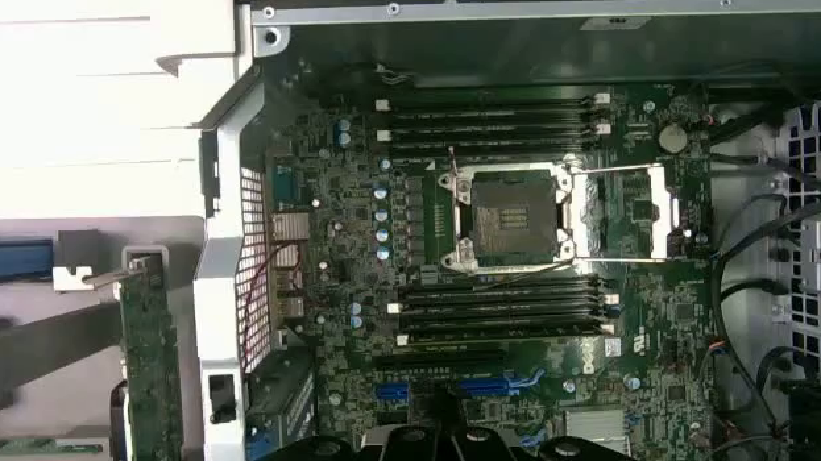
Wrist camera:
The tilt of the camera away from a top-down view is 0°.
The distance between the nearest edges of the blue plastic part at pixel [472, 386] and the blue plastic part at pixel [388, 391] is 1.4 inches.
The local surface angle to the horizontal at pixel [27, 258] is 89°.
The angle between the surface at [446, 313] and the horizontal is 3°.
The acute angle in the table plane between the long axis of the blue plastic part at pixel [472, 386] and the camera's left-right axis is 0°.
